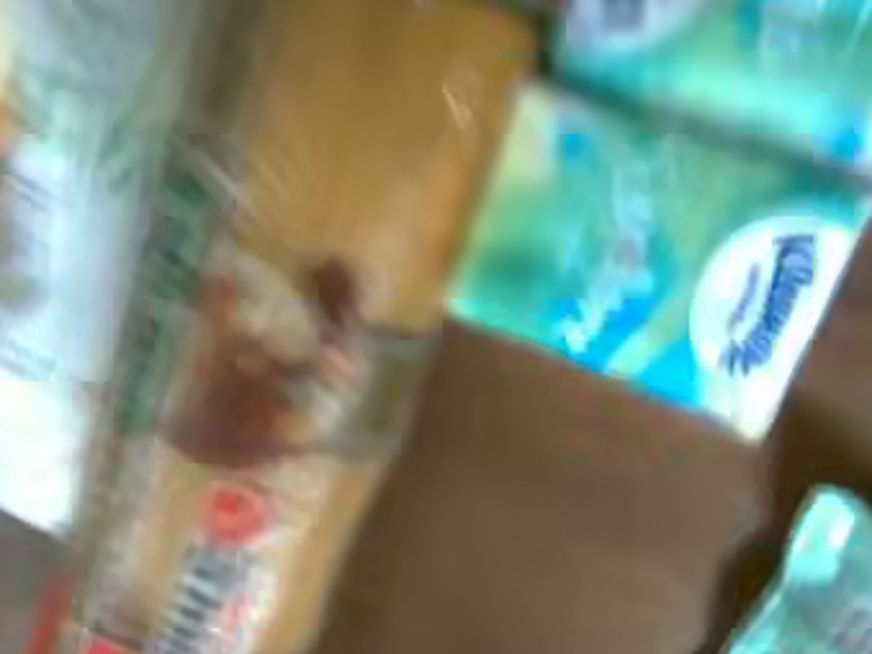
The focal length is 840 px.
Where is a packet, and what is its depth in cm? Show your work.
Pixel: (662, 240)
Opposite edges: (491, 180), (818, 318)
Apparent span = sqrt((818 - 491)**2 + (318 - 180)**2) = 355 px
Real span ~ 7.2 cm
Distance from the camera = focal length * real span / apparent span = 840 * 7.2 / 355 = 17.0 cm
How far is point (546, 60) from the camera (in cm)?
17.1
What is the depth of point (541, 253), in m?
0.178
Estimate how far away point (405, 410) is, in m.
0.220
